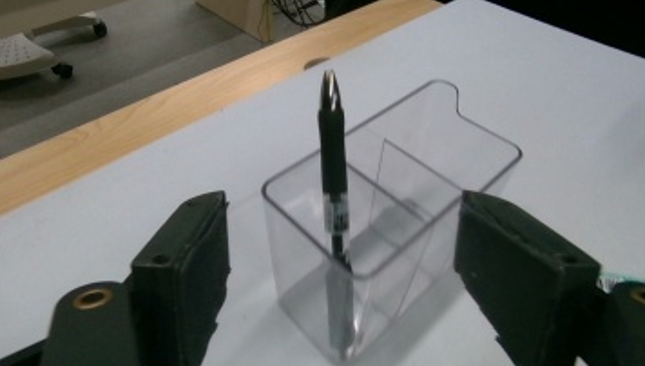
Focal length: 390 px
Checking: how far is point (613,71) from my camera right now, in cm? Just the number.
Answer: 43.5
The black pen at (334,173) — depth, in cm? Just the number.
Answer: 17.7
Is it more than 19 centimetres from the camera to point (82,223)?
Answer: Yep
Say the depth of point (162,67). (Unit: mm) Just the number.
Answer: 1566
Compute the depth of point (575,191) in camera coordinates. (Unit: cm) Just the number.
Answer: 31.3
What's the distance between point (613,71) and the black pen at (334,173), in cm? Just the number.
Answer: 41.2
